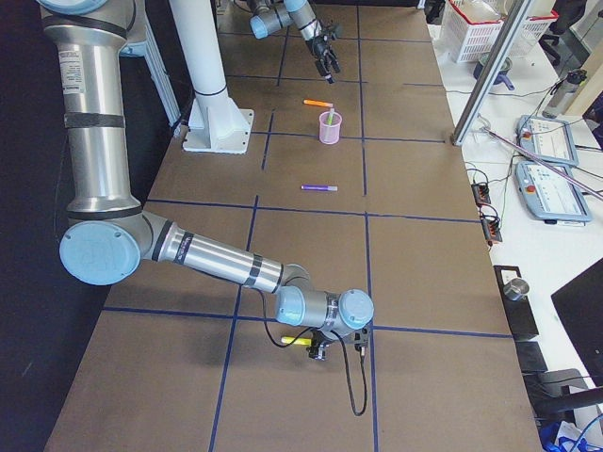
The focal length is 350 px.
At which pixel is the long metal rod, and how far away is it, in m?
(498, 137), 1.589 m
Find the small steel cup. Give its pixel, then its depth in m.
(514, 290), 1.078 m
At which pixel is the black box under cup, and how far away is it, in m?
(520, 314), 1.068 m
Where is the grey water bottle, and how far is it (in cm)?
(557, 100), 162.1 cm
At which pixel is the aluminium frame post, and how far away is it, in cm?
(513, 18), 103.0 cm
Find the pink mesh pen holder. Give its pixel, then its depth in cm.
(329, 126), 145.5 cm
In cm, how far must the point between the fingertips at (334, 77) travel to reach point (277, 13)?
30.7
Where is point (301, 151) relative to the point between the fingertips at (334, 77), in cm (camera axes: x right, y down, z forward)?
-12.8, 27.1, 7.3
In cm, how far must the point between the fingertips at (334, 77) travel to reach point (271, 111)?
34.5
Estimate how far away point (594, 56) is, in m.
1.537
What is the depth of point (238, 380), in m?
0.928
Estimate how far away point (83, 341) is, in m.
1.106
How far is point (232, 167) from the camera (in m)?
1.373
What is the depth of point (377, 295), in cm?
106.1
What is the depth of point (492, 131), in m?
1.649
